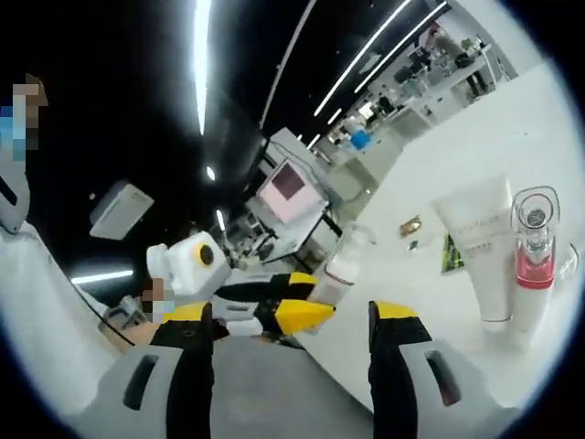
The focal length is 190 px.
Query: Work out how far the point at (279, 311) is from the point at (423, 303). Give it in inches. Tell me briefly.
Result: About 9 in, straight-line.
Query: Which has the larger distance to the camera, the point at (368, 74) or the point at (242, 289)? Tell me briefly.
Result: Looks like the point at (368, 74).
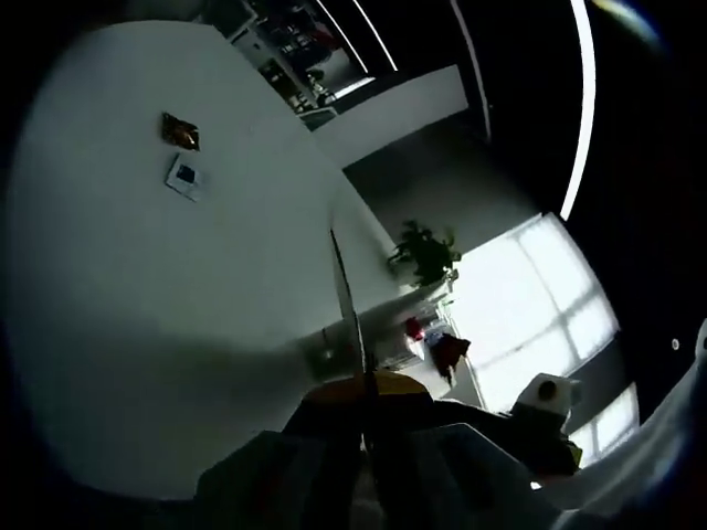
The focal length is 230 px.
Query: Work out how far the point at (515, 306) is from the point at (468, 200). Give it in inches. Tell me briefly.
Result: About 56 in, straight-line.
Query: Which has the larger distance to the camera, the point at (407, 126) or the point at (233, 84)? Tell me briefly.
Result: Looks like the point at (407, 126).
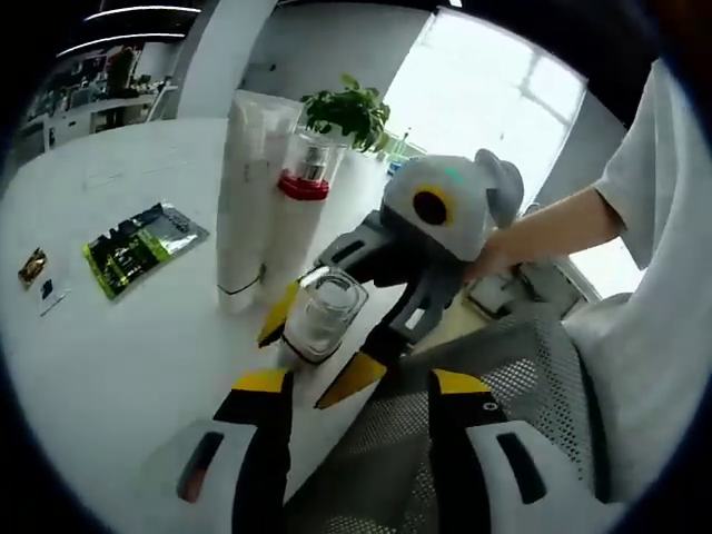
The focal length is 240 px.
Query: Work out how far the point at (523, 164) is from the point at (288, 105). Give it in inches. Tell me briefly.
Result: About 94 in, straight-line.
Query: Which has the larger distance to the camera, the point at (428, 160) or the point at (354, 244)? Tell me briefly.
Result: Looks like the point at (354, 244).
